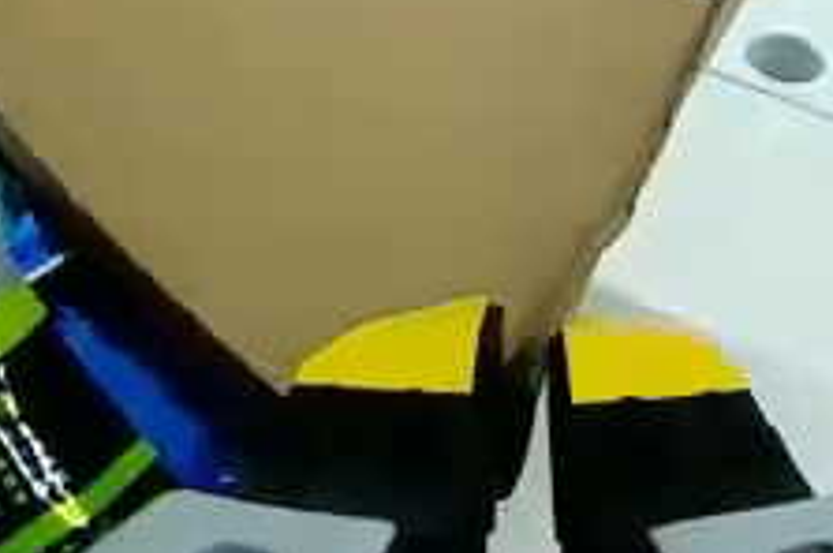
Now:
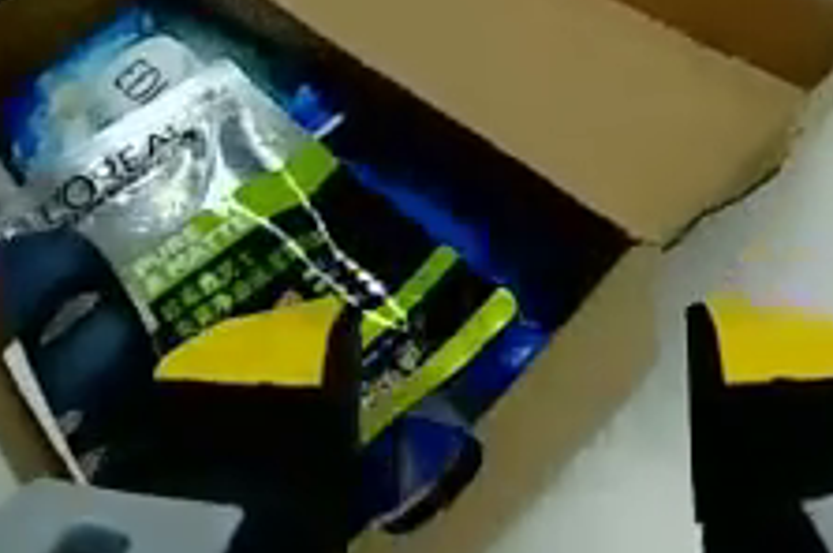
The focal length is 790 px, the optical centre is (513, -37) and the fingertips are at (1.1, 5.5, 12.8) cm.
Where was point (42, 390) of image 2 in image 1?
out of view
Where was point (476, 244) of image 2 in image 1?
[190, 444]
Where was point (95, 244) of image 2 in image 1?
out of view
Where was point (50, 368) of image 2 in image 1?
out of view
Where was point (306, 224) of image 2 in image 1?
out of view
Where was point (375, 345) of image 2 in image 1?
[53, 550]
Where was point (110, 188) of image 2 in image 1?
out of view
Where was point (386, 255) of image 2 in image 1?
[77, 441]
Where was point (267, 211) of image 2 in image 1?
out of view
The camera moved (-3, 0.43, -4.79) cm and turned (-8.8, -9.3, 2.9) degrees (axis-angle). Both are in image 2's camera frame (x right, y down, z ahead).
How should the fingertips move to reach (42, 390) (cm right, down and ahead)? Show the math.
In image 1: out of view, so can't triangulate
Depth by eye ≈ 16.6 cm
Right of the camera ≈ -13.0 cm
Down from the camera ≈ 11.8 cm
Offset = (right, down, depth) − fingertips = (-13.0, 11.8, 16.6) − (1.1, 5.5, 12.8) = (-14.1, 6.3, 3.8) cm
Would closing now pinch that exact spot? no
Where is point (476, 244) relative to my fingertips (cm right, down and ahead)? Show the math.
In image 1: (190, 444)
Lens distortion: too large to triangulate
Depth by eye ≈ 21.4 cm
Right of the camera ≈ -1.1 cm
Down from the camera ≈ 8.0 cm
Offset = (right, down, depth) − fingertips = (-1.1, 8.0, 21.4) − (1.1, 5.5, 12.8) = (-2.2, 2.5, 8.6) cm
Would closing now pinch that exact spot? no
